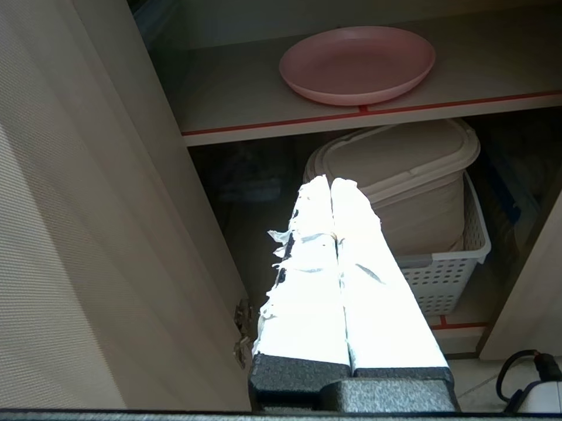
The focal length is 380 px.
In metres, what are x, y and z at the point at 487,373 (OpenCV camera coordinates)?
(0.381, 0.300, 0.671)

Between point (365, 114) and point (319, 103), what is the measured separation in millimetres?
63

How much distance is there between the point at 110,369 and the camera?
0.29 m

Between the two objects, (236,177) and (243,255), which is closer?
(243,255)

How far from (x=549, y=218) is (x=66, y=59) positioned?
46.1 cm

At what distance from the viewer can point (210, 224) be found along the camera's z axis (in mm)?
535

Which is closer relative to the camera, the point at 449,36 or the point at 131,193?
the point at 131,193

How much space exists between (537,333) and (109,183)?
644 mm

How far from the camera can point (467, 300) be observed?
69.1cm

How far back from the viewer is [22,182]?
0.22 m

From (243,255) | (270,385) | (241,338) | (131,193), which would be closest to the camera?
(270,385)

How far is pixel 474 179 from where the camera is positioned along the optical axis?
27.60 inches

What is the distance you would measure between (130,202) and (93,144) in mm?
61

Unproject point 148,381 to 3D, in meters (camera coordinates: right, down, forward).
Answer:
(-0.117, 0.153, 0.343)

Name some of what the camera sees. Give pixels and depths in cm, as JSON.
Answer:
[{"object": "beige lidded container", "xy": [403, 169], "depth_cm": 50.5}, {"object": "white perforated basket", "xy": [443, 275], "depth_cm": 58.0}]

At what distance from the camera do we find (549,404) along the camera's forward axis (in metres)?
0.42

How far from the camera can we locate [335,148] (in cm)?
56.2

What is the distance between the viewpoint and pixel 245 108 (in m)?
0.49
